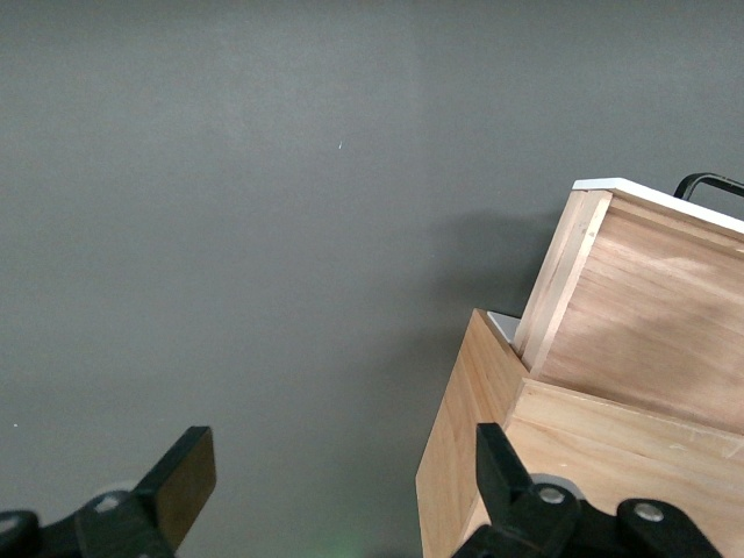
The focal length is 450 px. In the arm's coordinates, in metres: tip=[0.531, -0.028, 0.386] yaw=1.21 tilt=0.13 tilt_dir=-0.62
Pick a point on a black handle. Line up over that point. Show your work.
Black handle: pixel (716, 180)
Spot straight below the gripper: (377, 266)
Gap right in the image ≈ 0.293 m
Gap up in the image ≈ 0.096 m
Image right, in the arm's axes = (cos(yaw), sin(yaw)) = (cos(1.21), sin(1.21)) = (0.353, 0.936)
Image up, in the arm's axes = (-sin(yaw), cos(yaw)) = (-0.936, 0.353)
Move = gap right * image right + gap up * image up = 0.293 * (0.353, 0.936) + 0.096 * (-0.936, 0.353) = (0.014, 0.308) m
Target = tip + move = (0.531, -0.028) + (0.014, 0.308) = (0.545, 0.280) m
Distance to move = sqrt(0.014^2 + 0.308^2) = 0.308 m
Already lined up (within 0.02 m)? 0.308 >= 0.02, so no
